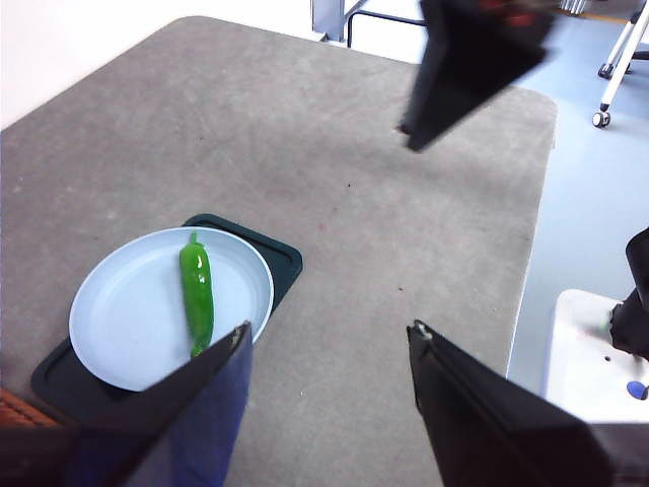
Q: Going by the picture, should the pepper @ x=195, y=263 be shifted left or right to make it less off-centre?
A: right
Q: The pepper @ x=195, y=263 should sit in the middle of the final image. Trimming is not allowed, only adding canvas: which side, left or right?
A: left
